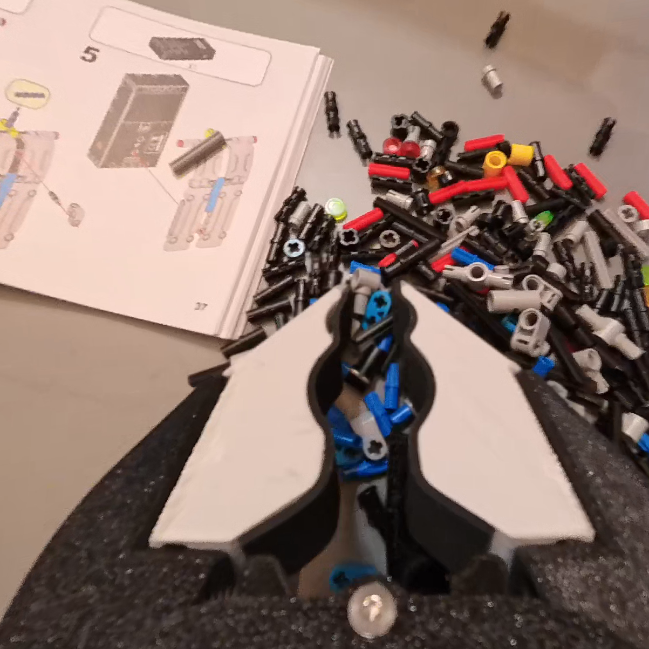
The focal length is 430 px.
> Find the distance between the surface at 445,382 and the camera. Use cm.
Somewhere near 9.0 cm.
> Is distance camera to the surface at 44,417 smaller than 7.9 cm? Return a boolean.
False
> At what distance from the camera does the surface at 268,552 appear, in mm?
Somewhere near 67 mm.
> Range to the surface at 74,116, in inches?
Somewhere near 7.1 in.
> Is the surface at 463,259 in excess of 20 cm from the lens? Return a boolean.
False
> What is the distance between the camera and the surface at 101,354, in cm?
Its depth is about 16.3 cm.
